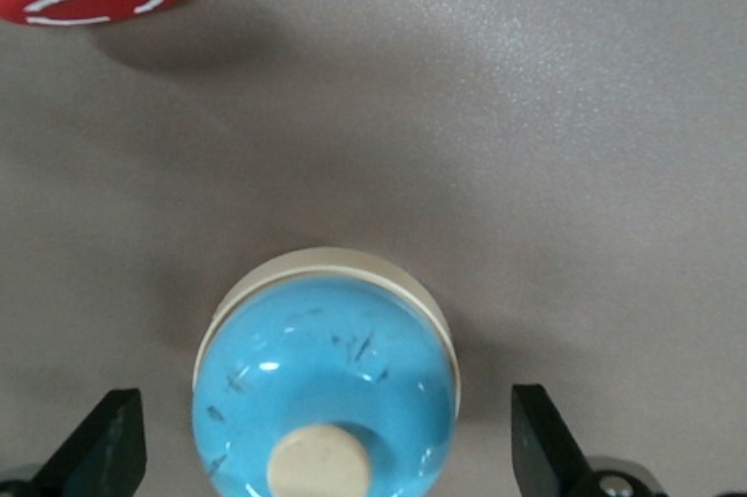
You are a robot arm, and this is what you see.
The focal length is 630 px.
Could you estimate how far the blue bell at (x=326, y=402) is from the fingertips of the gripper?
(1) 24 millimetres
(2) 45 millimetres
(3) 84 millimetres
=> 2
